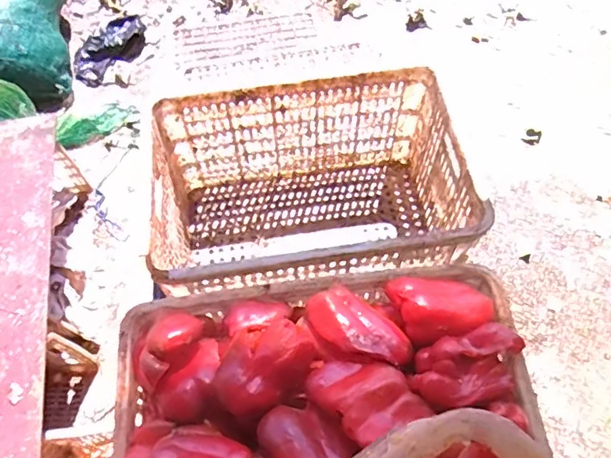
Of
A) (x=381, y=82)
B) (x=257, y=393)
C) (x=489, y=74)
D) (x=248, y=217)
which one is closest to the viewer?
(x=257, y=393)

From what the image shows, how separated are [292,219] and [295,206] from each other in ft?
0.109

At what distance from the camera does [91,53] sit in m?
2.144

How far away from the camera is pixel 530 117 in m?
1.905

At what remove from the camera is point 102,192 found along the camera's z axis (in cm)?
182.9

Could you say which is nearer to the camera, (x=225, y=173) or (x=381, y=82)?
(x=381, y=82)

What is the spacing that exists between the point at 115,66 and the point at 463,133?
1.384 metres

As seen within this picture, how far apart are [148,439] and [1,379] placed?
750mm

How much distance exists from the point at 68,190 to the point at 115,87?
56.4cm

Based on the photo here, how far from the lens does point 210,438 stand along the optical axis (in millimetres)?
600

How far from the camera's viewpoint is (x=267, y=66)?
1316mm

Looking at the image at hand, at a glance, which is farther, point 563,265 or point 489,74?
point 489,74

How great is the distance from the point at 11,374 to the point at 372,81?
1021 millimetres

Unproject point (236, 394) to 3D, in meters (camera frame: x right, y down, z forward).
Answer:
(-0.080, 0.191, 0.603)

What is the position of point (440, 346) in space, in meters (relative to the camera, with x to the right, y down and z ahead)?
(0.165, 0.143, 0.638)

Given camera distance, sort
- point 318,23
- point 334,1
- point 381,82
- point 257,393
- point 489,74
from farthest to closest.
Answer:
point 334,1
point 489,74
point 318,23
point 381,82
point 257,393

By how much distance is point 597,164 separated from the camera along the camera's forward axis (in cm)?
183.4

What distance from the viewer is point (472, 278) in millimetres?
719

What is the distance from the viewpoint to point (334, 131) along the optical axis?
3.464 ft

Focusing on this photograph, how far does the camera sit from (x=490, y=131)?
1886mm

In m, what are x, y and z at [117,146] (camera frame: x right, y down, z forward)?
(-0.692, -0.305, 1.923)

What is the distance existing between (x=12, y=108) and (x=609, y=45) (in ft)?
7.216

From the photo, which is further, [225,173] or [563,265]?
[563,265]
